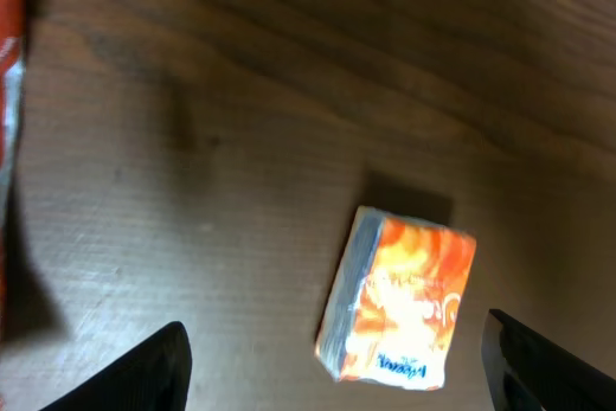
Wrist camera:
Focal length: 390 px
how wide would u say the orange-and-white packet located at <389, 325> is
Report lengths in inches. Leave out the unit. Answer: 2.2
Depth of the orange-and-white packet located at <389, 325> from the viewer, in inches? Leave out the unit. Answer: 6.3
